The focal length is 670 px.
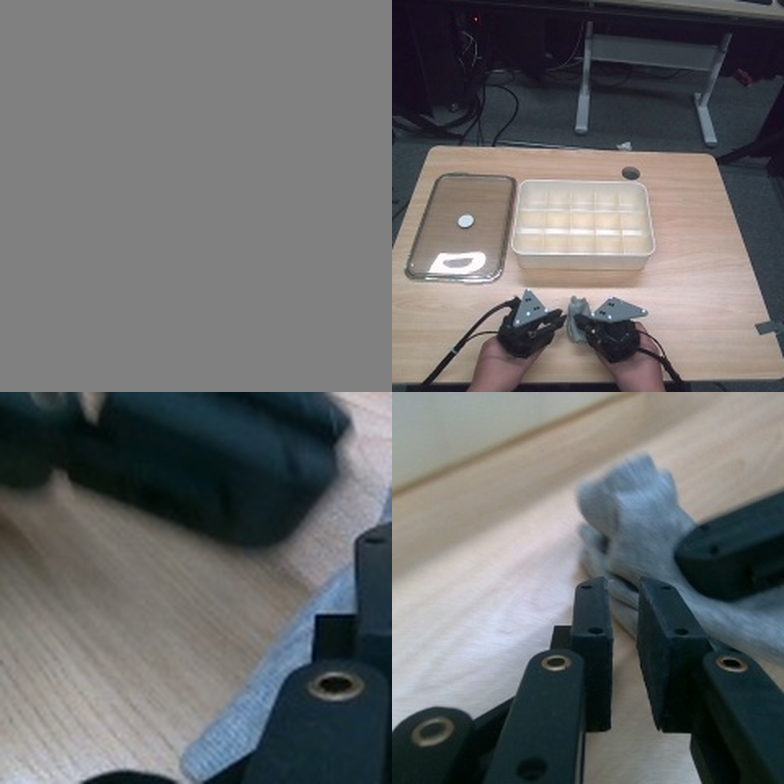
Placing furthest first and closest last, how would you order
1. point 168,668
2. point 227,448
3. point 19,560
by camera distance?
point 19,560 > point 168,668 > point 227,448

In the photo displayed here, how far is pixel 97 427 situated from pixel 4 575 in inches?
2.90

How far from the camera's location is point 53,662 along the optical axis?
14.9 cm

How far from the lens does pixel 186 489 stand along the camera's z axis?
0.345ft

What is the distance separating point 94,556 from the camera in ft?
0.527

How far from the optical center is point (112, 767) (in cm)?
13.2

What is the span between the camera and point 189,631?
0.467 feet

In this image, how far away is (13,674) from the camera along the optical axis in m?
0.150

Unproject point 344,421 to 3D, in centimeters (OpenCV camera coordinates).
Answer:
(2.6, -3.0, 11.6)

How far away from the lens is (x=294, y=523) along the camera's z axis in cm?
11.0

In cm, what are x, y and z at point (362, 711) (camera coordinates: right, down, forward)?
(1.6, 1.2, 6.2)

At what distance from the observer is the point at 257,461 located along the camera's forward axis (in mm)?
101

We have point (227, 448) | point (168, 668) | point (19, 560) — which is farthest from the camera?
point (19, 560)

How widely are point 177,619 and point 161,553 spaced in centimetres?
1.8

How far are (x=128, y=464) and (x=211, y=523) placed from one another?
0.055 feet

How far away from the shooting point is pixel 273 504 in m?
0.106

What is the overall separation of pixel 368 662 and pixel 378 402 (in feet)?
0.355

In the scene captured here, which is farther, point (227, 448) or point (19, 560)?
point (19, 560)

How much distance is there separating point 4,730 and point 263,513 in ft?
0.232

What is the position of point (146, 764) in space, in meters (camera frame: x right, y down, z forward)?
(-0.008, 0.032, 0.130)

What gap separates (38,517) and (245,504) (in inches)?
3.10
